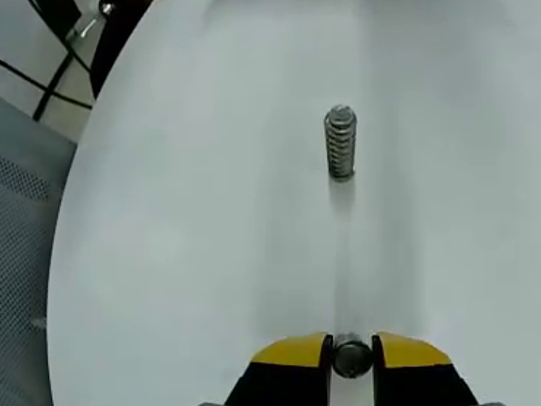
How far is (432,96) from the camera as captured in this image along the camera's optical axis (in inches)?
7.74

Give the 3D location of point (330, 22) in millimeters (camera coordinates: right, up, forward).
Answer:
(48, 169, 249)

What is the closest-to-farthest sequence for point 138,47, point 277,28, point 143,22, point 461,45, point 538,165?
point 538,165
point 461,45
point 277,28
point 138,47
point 143,22

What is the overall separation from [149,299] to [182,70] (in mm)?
197

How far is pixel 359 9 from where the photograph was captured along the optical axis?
0.827 feet

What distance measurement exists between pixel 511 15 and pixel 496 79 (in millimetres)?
141

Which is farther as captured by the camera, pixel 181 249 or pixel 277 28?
pixel 277 28

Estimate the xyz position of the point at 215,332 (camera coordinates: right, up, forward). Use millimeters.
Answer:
(-35, -74, 168)

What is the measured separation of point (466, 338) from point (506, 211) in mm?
86

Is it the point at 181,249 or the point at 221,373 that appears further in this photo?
the point at 181,249

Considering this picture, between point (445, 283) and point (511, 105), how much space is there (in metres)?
0.16

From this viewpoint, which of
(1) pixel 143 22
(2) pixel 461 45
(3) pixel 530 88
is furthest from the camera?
(1) pixel 143 22

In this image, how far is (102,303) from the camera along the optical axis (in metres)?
0.19

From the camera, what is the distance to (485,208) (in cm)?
15.8

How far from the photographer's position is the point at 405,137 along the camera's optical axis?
0.19m

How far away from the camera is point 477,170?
0.17 meters

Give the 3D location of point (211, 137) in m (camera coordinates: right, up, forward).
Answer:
(-0.045, 0.047, 0.221)

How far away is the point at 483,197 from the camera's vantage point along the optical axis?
16.1 centimetres

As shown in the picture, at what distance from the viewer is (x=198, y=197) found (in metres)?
0.20

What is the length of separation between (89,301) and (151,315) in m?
0.06

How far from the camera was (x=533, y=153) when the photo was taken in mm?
162

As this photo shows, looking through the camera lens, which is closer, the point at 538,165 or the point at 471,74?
the point at 538,165

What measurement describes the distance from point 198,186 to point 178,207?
2.0cm
